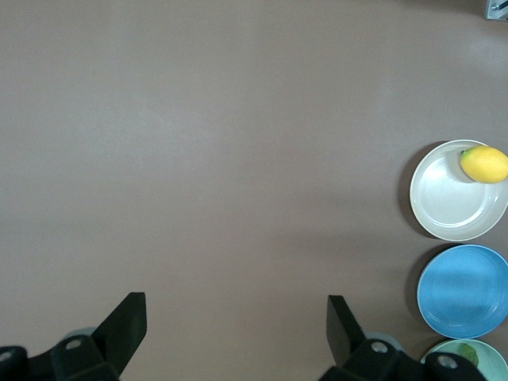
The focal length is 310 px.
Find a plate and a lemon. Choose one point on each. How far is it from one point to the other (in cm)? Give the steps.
Plate: at (457, 208), depth ≈ 60.8 cm
Lemon: at (484, 163), depth ≈ 55.0 cm
Gap across the image ≈ 8.5 cm
Depth gap = 60.8 - 55.0 = 5.8 cm
Straight-line distance = √(gap across the image² + depth gap²) = √(8.5² + 5.8²) = 10.3 cm
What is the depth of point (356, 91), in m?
0.59
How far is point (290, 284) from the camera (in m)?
0.63
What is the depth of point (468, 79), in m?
0.59
